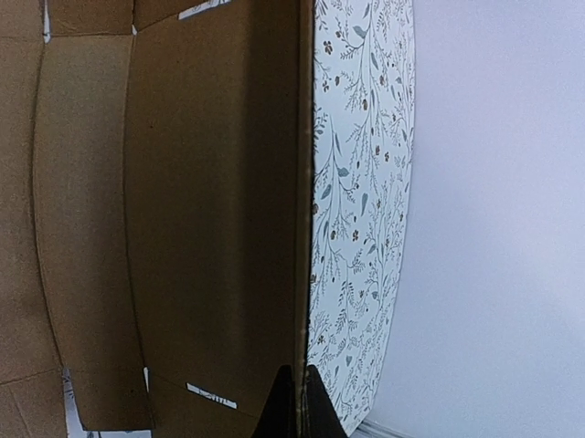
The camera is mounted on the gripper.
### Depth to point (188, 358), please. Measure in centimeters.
15 cm

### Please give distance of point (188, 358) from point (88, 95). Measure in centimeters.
17 cm

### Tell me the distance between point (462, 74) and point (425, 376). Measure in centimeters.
63 cm

